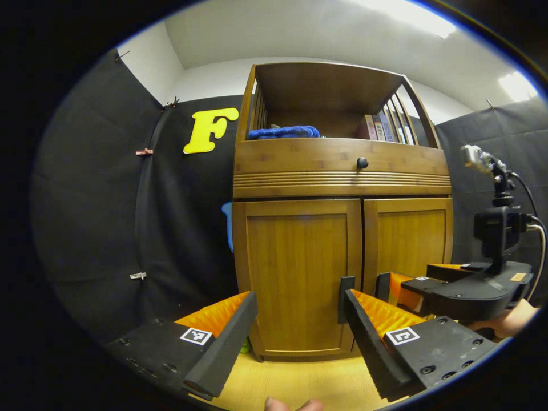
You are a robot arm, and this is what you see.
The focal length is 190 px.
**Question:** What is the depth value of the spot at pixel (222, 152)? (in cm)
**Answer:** 88.5 centimetres

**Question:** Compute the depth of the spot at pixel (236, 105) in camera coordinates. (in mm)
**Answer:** 934 millimetres

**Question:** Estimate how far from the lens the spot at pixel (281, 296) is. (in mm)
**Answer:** 376 millimetres

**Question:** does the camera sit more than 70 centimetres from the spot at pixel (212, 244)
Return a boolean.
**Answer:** true

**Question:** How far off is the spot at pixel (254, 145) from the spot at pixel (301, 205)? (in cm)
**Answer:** 19.6 centimetres

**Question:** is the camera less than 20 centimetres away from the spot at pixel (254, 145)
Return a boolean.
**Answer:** false

